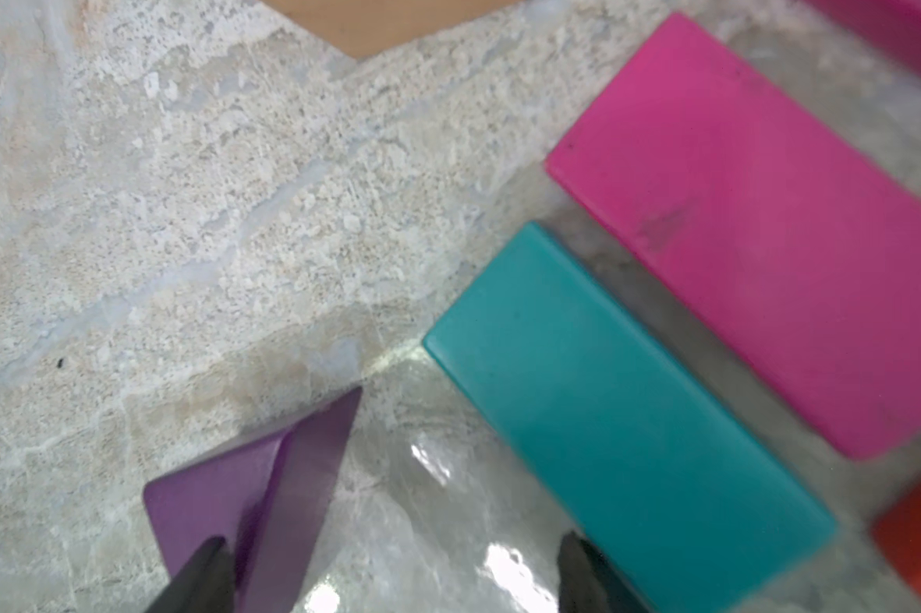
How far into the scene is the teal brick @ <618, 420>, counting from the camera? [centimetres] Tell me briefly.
Seen from the camera, the teal brick @ <618, 420> lies at a depth of 8.5 centimetres.
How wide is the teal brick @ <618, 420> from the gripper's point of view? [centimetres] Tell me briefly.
The teal brick @ <618, 420> measures 2.9 centimetres across.
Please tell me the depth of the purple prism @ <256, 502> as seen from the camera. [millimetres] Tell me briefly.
The purple prism @ <256, 502> sits 96 millimetres from the camera.
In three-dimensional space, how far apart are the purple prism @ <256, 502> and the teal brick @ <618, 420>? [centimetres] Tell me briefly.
The real-world distance between the purple prism @ <256, 502> and the teal brick @ <618, 420> is approximately 6.5 centimetres.
